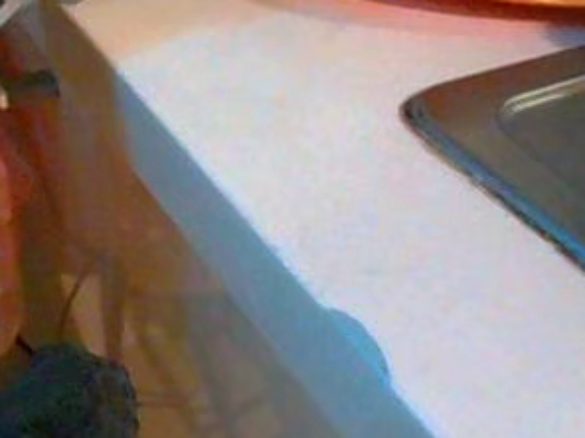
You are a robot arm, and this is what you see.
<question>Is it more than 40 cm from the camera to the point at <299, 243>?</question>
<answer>no</answer>
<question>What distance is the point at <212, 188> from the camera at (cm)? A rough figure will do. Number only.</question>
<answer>23</answer>
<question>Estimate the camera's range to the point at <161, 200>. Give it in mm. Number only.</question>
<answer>266</answer>
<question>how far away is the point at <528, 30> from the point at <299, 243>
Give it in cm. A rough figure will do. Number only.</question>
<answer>14</answer>
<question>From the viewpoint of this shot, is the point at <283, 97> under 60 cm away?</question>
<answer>yes</answer>
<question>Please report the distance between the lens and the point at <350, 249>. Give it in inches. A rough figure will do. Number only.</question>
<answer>8</answer>
